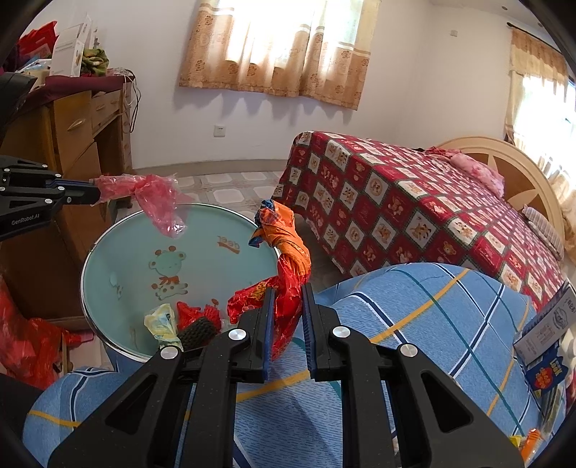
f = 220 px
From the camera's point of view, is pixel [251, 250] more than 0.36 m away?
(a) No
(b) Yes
a
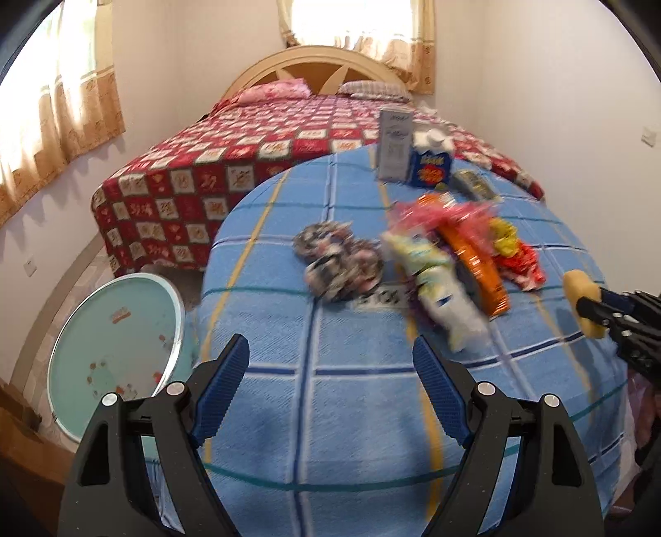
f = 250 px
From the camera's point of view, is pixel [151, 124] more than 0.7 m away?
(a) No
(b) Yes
b
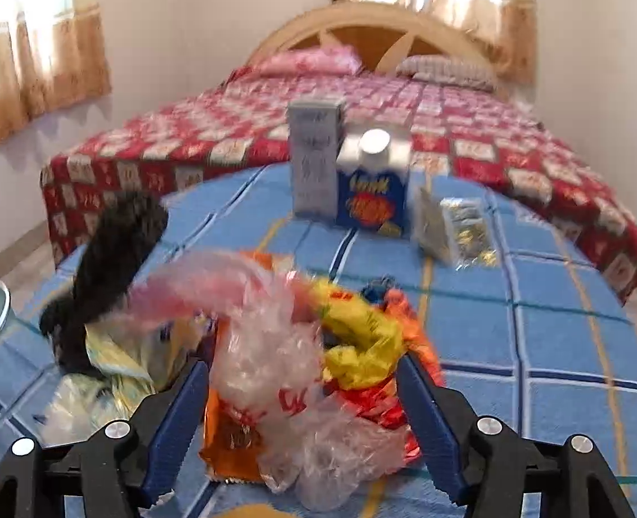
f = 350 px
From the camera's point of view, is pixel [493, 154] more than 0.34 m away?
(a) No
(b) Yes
b
